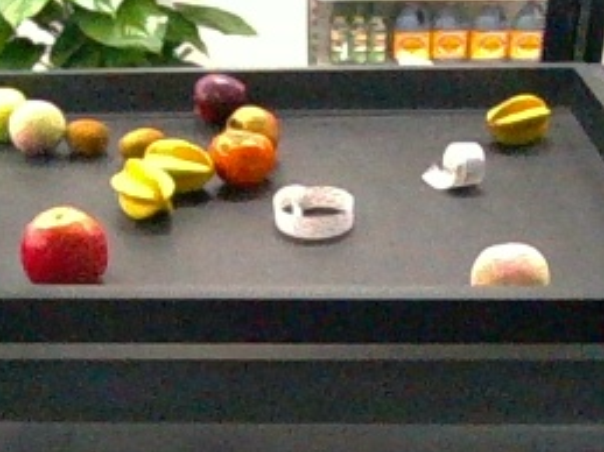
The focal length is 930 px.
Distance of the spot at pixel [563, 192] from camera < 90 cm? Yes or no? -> no
